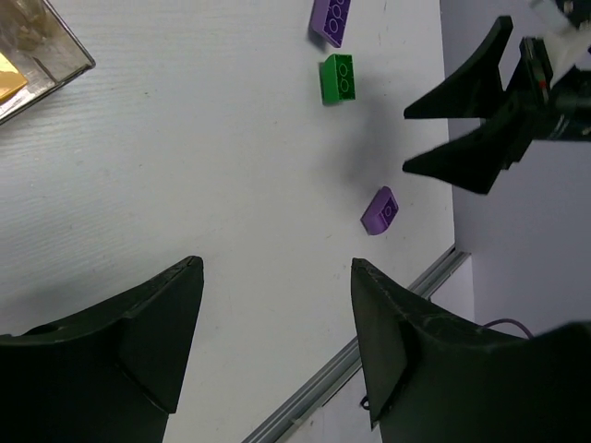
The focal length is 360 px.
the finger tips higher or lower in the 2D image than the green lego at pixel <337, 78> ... Lower.
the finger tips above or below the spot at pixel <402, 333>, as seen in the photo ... Above.
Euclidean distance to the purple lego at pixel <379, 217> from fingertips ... 0.342 m.
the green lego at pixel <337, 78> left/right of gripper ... Right.
